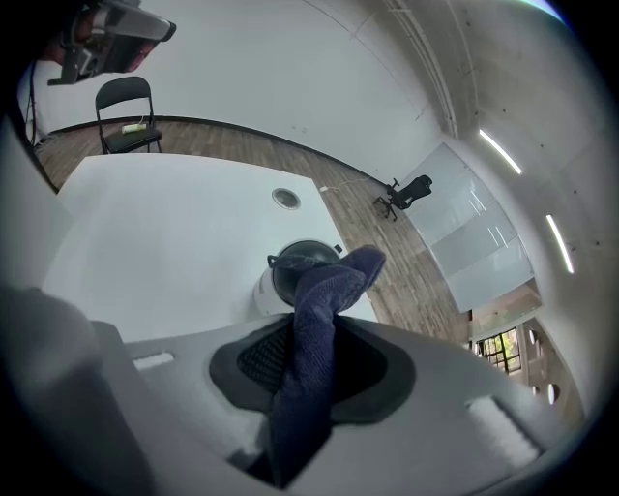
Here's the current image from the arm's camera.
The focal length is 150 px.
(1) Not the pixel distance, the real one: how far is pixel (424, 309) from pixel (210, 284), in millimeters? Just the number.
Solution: 2503
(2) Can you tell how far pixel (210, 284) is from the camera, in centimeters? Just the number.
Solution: 15.3
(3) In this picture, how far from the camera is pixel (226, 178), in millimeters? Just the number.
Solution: 249
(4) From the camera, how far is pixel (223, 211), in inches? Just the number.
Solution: 8.4
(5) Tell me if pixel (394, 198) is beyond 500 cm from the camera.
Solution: no
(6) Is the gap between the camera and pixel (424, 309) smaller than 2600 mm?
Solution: yes
